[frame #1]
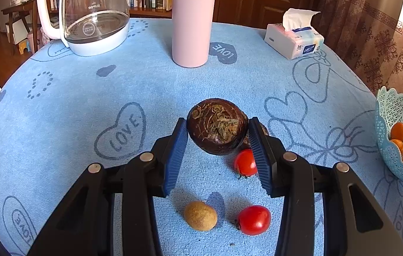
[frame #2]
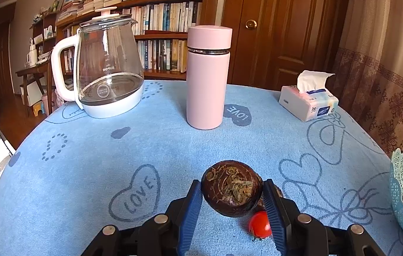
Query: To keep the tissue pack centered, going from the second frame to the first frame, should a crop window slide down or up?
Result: Up.
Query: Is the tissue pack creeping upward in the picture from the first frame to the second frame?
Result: No.
